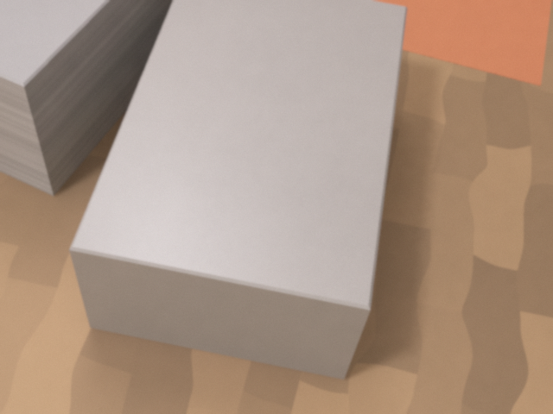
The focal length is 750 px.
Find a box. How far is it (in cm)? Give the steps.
Location: (249, 183)
Edge pixels: (114, 141), (383, 194)
Size in the image = sqrt((383 - 114)^2 + (194 - 141)^2) = 274 px
True size ≈ 8.5 cm
Distance from the camera = focal length * true size / size in the image = 750 * 8.5 / 274 = 23.3 cm
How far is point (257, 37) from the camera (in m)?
0.267
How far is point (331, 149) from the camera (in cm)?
23.9
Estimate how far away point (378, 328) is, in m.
0.259
